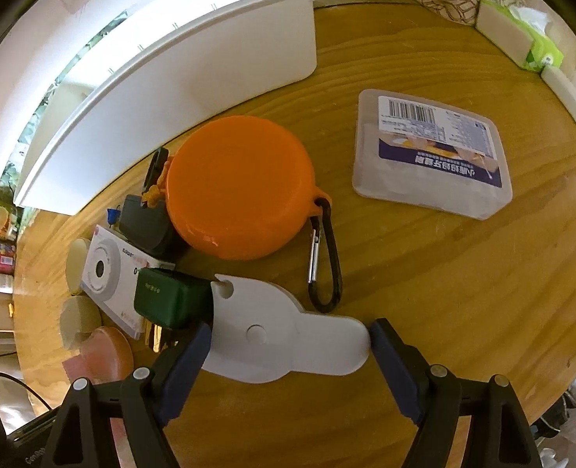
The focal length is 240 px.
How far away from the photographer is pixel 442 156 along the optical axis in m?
0.096

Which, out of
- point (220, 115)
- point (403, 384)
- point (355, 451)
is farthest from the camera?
point (220, 115)

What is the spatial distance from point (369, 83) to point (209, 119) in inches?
5.09

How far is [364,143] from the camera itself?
107mm

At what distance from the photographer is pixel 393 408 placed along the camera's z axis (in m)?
0.100

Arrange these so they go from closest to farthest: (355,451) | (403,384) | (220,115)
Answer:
(403,384), (355,451), (220,115)

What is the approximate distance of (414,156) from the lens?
9.9cm

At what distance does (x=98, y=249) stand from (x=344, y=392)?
19.5cm

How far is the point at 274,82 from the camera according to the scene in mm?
156

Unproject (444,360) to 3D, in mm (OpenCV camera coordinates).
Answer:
(88, 69, 101)

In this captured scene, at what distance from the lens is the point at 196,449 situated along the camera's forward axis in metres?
0.113

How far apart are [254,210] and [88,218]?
0.214 metres

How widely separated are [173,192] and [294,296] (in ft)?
0.272

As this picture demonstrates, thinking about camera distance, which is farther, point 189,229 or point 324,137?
point 324,137

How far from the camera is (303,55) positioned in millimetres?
137

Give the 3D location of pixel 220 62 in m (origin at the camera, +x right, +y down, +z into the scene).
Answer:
(-0.043, -0.112, 0.123)

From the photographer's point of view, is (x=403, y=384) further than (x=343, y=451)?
No

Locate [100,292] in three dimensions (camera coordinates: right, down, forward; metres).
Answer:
(-0.137, 0.038, 0.132)

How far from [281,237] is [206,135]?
65 mm

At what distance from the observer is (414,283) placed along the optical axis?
0.116 metres

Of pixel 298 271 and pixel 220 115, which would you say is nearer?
pixel 298 271

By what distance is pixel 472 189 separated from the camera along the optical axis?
9.0 cm

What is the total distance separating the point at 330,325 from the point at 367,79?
0.180m
